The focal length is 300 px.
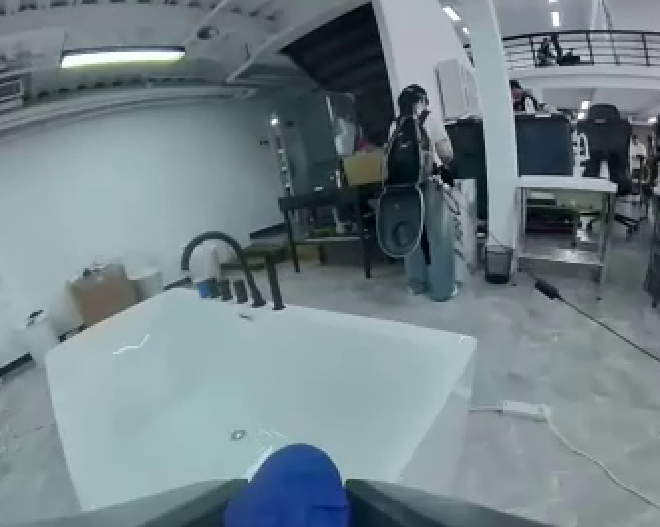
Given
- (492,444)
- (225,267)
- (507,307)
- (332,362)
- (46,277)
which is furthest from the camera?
(225,267)

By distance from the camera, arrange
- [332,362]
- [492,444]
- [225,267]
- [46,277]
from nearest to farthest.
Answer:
1. [332,362]
2. [492,444]
3. [46,277]
4. [225,267]

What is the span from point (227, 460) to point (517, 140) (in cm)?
307.4

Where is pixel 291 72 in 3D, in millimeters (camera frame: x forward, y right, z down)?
(4126, -494, -2759)

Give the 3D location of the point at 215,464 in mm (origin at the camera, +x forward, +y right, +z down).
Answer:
(853, -398, 695)

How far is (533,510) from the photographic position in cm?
62.3

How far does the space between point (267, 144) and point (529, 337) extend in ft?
15.35

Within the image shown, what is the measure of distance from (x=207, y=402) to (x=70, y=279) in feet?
9.29

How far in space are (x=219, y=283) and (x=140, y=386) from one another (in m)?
0.65

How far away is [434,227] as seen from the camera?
201.4 cm

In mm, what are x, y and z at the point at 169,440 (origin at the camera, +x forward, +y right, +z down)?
(974, -649, 699)

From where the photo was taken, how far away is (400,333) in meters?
0.68

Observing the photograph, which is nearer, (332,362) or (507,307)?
(332,362)

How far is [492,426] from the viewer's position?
977 mm

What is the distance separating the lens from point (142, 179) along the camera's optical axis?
3.43 meters

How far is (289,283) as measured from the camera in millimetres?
3111

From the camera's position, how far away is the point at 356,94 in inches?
163.91

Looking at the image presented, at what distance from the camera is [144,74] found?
3.07 metres

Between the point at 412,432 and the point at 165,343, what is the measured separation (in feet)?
4.27

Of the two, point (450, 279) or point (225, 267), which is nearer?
point (450, 279)

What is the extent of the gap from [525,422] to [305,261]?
3.16m

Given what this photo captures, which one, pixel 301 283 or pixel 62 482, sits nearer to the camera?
pixel 62 482

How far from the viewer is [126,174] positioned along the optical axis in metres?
3.27
